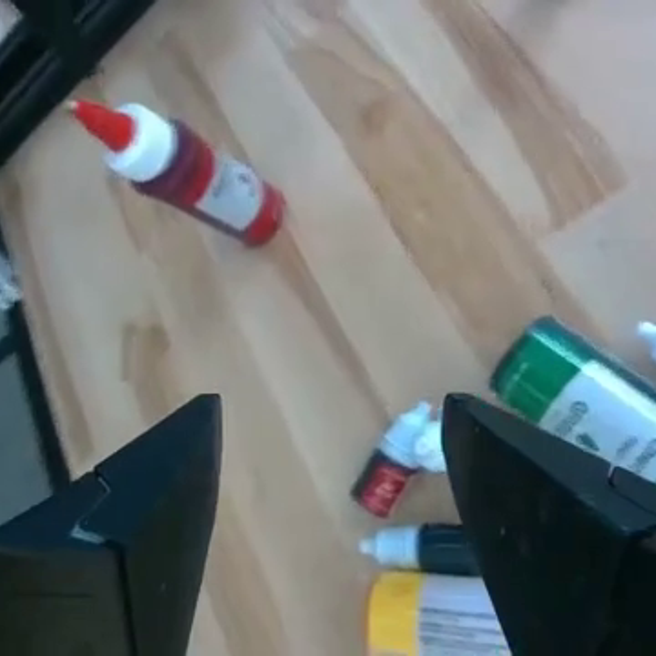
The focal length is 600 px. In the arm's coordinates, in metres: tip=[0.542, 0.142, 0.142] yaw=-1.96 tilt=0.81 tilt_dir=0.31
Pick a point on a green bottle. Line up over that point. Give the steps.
Green bottle: at (615, 429)
Going straight down, the gripper lands at: (528, 447)
Gap right in the image ≈ 0.033 m
Gap up in the image ≈ 0.004 m
Image right, in the arm's axes = (cos(yaw), sin(yaw)) = (cos(-1.96), sin(-1.96)) = (-0.379, -0.925)
Image up, in the arm's axes = (-sin(yaw), cos(yaw)) = (0.925, -0.379)
Move = gap right × image right + gap up × image up = 0.033 × (-0.379, -0.925) + 0.004 × (0.925, -0.379) = (-0.009, -0.032) m
Goal = tip + move = (0.542, 0.142) + (-0.009, -0.032) = (0.533, 0.110) m
Distance to move = √((-0.009)² + (-0.032)²) = 0.033 m
Already lined up (within 0.02 m)? 0.033 ≥ 0.02, so no
